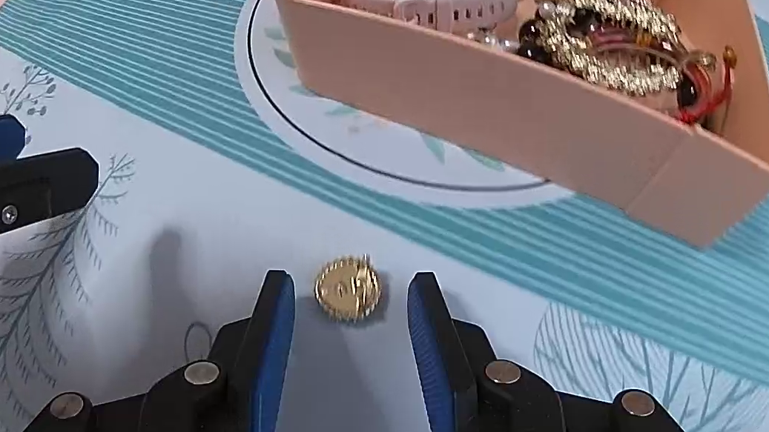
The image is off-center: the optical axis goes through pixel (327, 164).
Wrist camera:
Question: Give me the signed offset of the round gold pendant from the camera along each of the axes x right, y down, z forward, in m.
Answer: (0.000, 0.032, 0.129)

